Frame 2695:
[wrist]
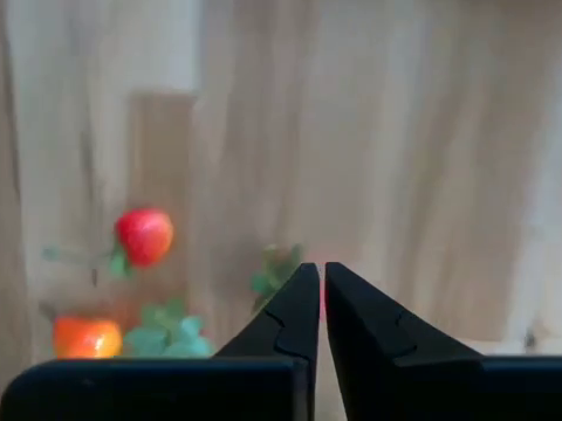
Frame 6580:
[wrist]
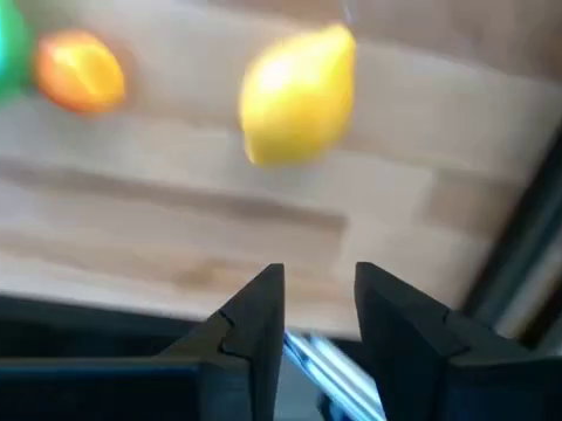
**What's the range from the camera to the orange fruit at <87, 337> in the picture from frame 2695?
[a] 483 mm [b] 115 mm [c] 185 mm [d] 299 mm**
c

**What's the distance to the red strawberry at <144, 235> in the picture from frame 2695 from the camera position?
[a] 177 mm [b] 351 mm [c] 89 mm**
a

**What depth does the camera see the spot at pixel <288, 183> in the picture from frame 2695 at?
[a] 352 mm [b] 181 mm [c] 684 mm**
b

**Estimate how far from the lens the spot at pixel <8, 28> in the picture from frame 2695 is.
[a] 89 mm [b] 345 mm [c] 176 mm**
c

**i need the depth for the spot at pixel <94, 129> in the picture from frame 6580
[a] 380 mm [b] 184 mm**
b

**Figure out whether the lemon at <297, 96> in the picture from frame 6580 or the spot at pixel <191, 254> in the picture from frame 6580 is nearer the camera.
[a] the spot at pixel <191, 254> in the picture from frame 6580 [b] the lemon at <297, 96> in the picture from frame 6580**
b

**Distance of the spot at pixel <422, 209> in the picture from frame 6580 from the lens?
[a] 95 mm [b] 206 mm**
b

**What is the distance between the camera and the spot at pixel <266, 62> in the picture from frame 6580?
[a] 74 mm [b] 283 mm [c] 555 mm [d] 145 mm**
d

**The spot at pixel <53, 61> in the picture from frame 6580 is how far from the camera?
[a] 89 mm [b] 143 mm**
b

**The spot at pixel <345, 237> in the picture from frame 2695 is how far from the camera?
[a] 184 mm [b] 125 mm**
a

